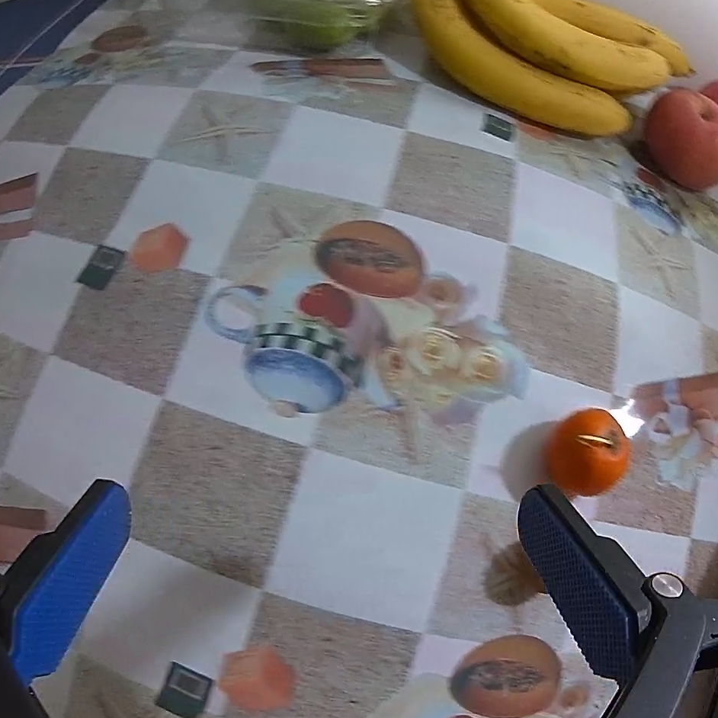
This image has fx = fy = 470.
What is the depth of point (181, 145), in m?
0.240
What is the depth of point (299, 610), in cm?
16.0
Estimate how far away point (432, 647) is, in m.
0.153
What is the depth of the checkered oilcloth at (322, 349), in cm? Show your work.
Physical size ≈ 4.8 cm
Edge pixels: (257, 327), (362, 363)
Size in the image = √((362 − 257)² + (363 − 327)²) = 111 px
Depth = focal length × physical size ÷ size in the image = 470 × 4.8 ÷ 111 = 20.3 cm
